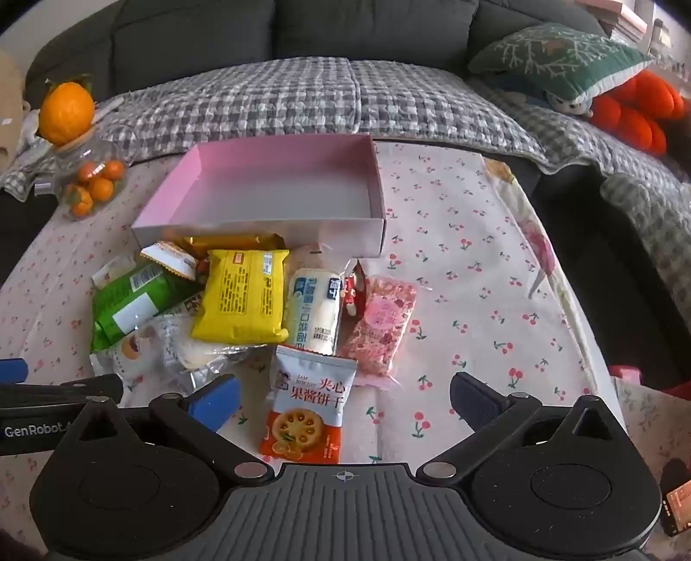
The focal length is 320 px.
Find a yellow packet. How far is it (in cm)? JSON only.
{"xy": [241, 310], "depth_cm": 19.8}
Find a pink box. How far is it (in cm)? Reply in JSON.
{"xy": [305, 190], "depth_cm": 37.8}
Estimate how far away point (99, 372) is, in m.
0.205
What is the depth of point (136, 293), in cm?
22.4
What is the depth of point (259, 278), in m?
0.217
